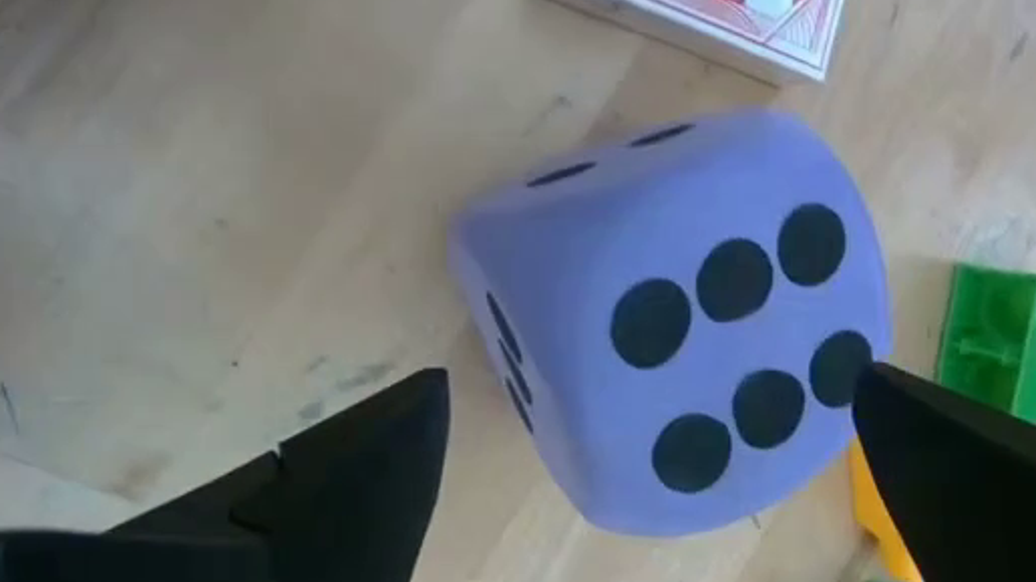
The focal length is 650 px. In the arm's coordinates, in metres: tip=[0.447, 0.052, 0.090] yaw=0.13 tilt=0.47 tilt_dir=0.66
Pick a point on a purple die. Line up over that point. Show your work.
Purple die: pixel (674, 377)
Going straight down, the gripper lands at: (619, 369)
Error right in the picture ≈ 0.012 m
Error up in the picture ≈ -0.003 m
Picture right, in the arm's axes = (cos(yaw), sin(yaw)) = (cos(0.13), sin(0.13)) = (0.992, 0.130)
Picture up, in the arm's axes = (-sin(yaw), cos(yaw)) = (-0.130, 0.992)
Move = error right * picture right + error up * picture up = 0.012 * (0.992, 0.130) + (-0.003) * (-0.130, 0.992) = (0.012, -0.001) m
Target = tip + move = (0.447, 0.052) + (0.012, -0.001) = (0.459, 0.051) m
Distance to move = sqrt(0.012^2 + (-0.001)^2) = 0.012 m
Lined up to begin with (within 0.02 m)? 0.012 < 0.02, so yes
